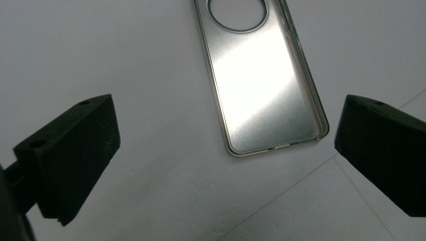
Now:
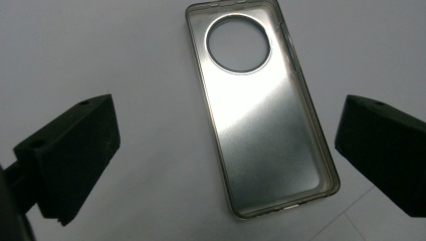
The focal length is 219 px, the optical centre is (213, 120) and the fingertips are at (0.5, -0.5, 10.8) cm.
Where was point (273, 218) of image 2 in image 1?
[267, 159]
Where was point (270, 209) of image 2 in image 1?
[264, 148]
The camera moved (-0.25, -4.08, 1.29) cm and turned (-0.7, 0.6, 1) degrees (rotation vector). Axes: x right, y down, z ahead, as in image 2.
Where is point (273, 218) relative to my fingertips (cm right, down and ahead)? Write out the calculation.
Match in image 1: (267, 159)
Lens distortion: small
Corrected for the turn = (267, 159) rotated by (0.7, -0.6, -1) degrees = (265, 155)
Shift in y = 155 - 218 = -63 px
Pixels from centre = 155 - 120 = 35 px
Depth = (focal length * move down - pixels from centre * move ahead) / shift = (219 * (-4.08) - 35 * 1.29) / (-63) = (-893.52 - 45.15) / (-63) = -938.67 / (-63) = 14.9 cm
Right of the camera = (x - centre x) * depth / focal length = (273 - 213) * 14.9 / 219 = 4.1 cm
Down from the camera = (y - centre y) * depth / focal length = (218 - 120) * 14.9 / 219 = 6.7 cm
Offset = (right, down, depth) - fingertips = (4.1, 6.7, 14.9) - (0.5, -0.5, 10.8) = (3.6, 7.2, 4.1) cm
Between the fingers? no
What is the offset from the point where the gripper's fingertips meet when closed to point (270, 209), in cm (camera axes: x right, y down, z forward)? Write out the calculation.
Match in image 1: (264, 148)
Lens distortion: small
Corrected for the turn = (264, 148) rotated by (0.7, -0.6, -1) degrees = (262, 144)
Shift in y = 144 - 209 = -65 px
Pixels from centre = 144 - 120 = 24 px
Depth = (focal length * move down - pixels from centre * move ahead) / shift = (219 * (-4.08) - 24 * 1.29) / (-65) = (-893.52 - 30.96) / (-65) = -924.48 / (-65) = 14.2 cm
Right of the camera = (x - centre x) * depth / focal length = (270 - 213) * 14.2 / 219 = 3.7 cm
Down from the camera = (y - centre y) * depth / focal length = (209 - 120) * 14.2 / 219 = 5.8 cm
Offset = (right, down, depth) - fingertips = (3.7, 5.8, 14.2) - (0.5, -0.5, 10.8) = (3.2, 6.3, 3.4) cm
Between the fingers? no
